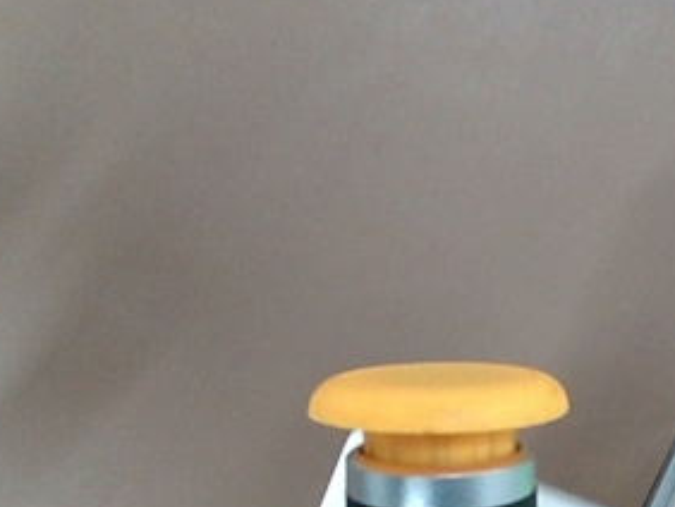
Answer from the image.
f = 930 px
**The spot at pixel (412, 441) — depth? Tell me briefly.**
Maybe 13.4cm.

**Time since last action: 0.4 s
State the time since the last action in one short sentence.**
The time since the last action is 0.4 s.

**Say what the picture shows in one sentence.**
The picture shows a rounded yellow-orange knob or push button on a silver collar in front of a plain grey-brown background.

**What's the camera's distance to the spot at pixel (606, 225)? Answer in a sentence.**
The spot at pixel (606, 225) sits about 45.9cm away.

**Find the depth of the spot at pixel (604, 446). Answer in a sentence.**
I'd estimate 46.9cm.

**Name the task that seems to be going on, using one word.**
Pressing

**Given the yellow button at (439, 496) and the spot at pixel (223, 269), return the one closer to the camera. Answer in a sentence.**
Pretty sure it's the yellow button at (439, 496).

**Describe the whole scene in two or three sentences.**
A yellow-orange, mushroom-shaped cap sits on a silver and dark cylindrical base near the bottom of the view. Behind it is a plain, slightly blurry grey-brown surface with soft shadows. Bits of something white show beside the base, and a thin dark edge is visible in the lower right corner.

